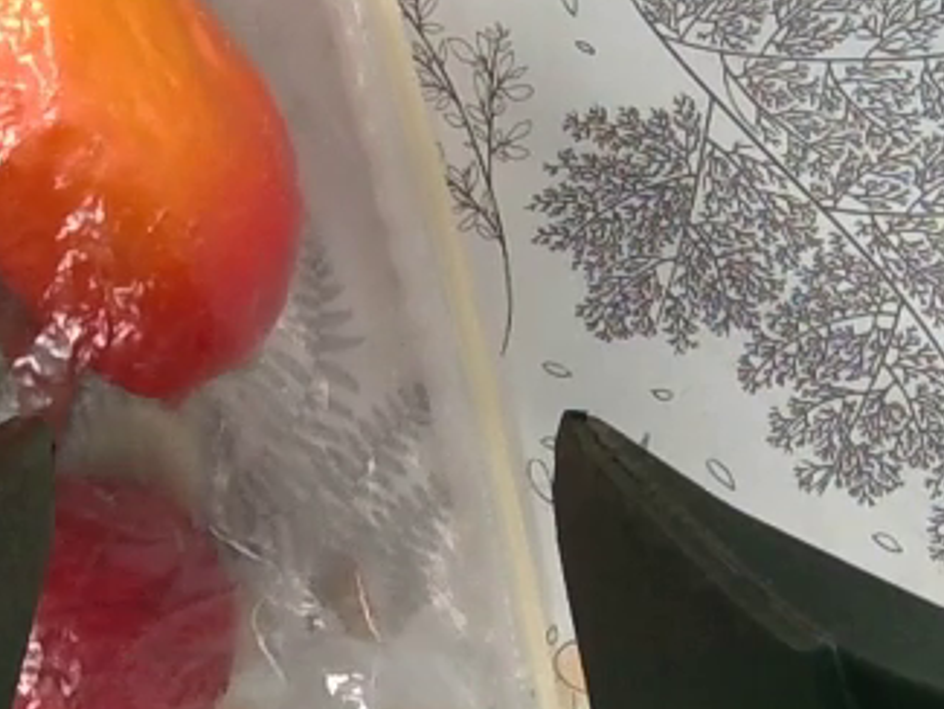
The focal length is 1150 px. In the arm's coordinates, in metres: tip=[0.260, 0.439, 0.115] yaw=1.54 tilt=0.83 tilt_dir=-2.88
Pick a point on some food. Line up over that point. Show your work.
Food: pixel (65, 79)
Going straight down, the gripper lands at: (445, 350)
Gap right in the picture ≈ -0.052 m
Gap up in the picture ≈ 0.051 m
Picture right, in the arm's axes = (cos(yaw), sin(yaw)) = (cos(1.54), sin(1.54)) = (0.031, 1.000)
Picture up, in the arm's axes = (-sin(yaw), cos(yaw)) = (-1.000, 0.031)
Move = gap right × picture right + gap up × picture up = -0.052 × (0.031, 1.000) + 0.051 × (-1.000, 0.031) = (-0.053, -0.050) m
New position = tip + move = (0.260, 0.439) + (-0.053, -0.050) = (0.207, 0.389) m
Distance to move = √((-0.053)² + (-0.050)²) = 0.073 m
Lined up before moving (within 0.02 m)? 0.073 ≥ 0.02, so no
